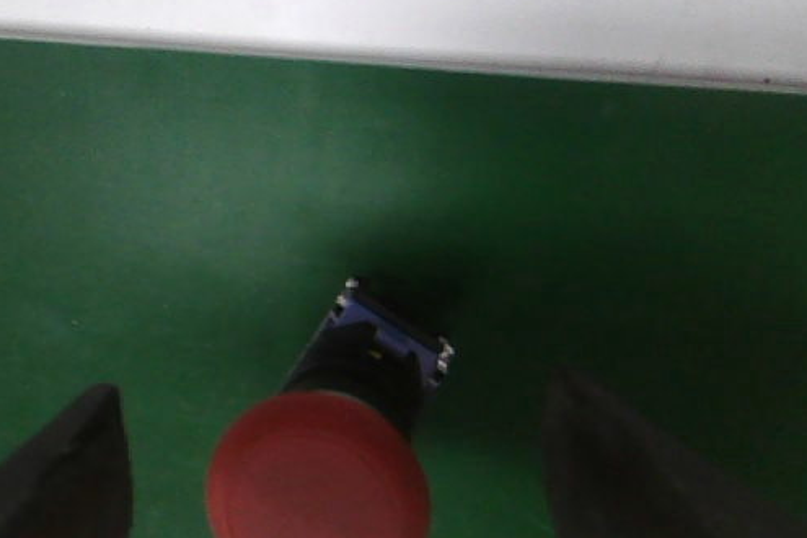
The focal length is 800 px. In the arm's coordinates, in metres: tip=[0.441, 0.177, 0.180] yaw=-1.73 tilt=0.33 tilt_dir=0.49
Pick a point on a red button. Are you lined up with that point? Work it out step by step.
Red button: at (317, 491)
Spot straight below the gripper: (360, 416)
Gap right in the image ~ -0.007 m
Gap up in the image ~ -0.011 m
Image right, in the arm's axes = (cos(yaw), sin(yaw)) = (cos(-1.73), sin(-1.73)) = (-0.159, -0.987)
Image up, in the arm's axes = (-sin(yaw), cos(yaw)) = (0.987, -0.159)
Move = gap right * image right + gap up * image up = -0.007 * (-0.159, -0.987) + (-0.011) * (0.987, -0.159) = (-0.010, 0.009) m
Goal = tip + move = (0.441, 0.177) + (-0.010, 0.009) = (0.431, 0.186) m
Length of the move = sqrt((-0.010)**2 + 0.009**2) = 0.013 m
Lined up (within 0.02 m)? 0.013 < 0.02, so yes
